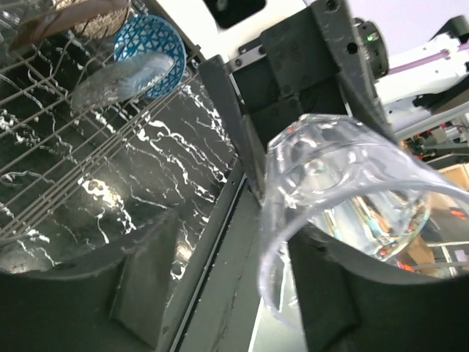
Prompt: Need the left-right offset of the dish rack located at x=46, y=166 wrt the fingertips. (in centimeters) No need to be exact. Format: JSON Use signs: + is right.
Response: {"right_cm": -24}

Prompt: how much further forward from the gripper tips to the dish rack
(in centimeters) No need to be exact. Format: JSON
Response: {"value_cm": 16}

